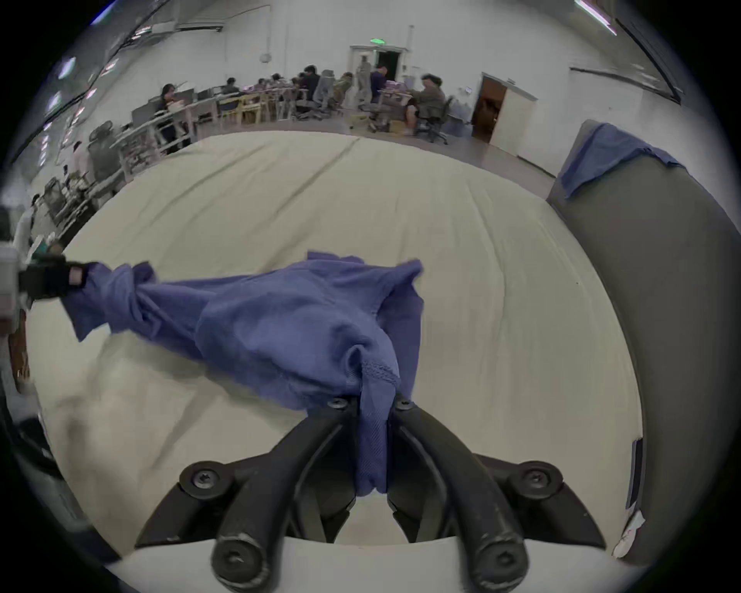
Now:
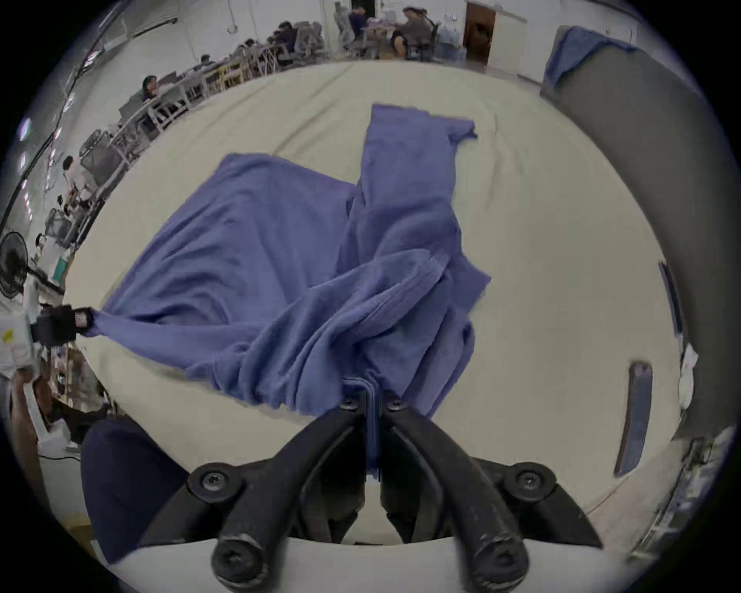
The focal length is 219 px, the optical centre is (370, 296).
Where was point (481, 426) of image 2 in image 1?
out of view
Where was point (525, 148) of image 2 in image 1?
[529, 354]
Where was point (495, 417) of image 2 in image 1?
out of view
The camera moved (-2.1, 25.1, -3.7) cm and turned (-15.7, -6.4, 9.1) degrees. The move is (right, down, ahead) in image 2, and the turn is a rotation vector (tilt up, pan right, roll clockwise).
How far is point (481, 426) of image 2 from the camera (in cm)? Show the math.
Match in image 1: out of view, so can't triangulate
Depth ≈ 13.3 cm
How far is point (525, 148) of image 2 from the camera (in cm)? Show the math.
Match in image 1: (529, 354)
Lens distortion: too large to triangulate
Depth ≈ 27.7 cm
